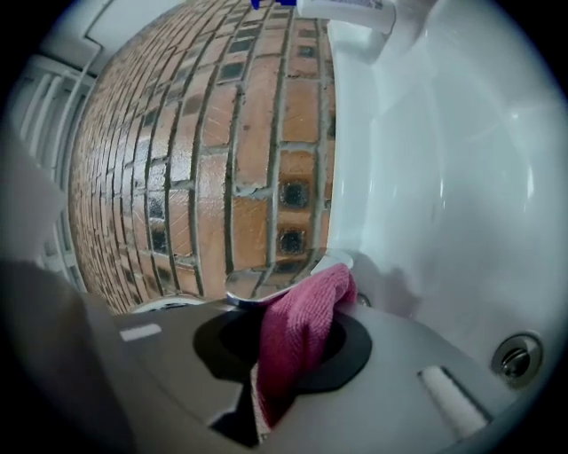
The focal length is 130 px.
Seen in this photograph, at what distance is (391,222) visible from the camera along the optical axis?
0.11 meters

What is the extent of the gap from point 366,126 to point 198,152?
0.763 ft

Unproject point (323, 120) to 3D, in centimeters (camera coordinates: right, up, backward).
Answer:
(5.1, 14.4, -15.2)

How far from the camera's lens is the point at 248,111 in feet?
0.51

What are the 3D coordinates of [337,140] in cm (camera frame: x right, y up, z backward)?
(6.6, 11.0, -15.1)

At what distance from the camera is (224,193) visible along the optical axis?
0.580ft

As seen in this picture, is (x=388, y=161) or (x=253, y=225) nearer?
(x=388, y=161)

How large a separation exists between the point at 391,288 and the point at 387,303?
0.02 meters

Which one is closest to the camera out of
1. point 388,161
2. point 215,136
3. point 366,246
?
point 388,161

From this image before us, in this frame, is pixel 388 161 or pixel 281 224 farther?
pixel 281 224

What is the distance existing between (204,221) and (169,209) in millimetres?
78

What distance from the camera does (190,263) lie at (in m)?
0.20

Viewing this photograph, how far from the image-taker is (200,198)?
17.9 centimetres

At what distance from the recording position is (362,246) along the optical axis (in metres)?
0.14

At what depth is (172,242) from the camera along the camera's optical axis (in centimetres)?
19.4

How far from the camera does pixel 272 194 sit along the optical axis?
174 millimetres

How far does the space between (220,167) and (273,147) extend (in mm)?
80

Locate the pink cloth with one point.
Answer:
(297, 340)
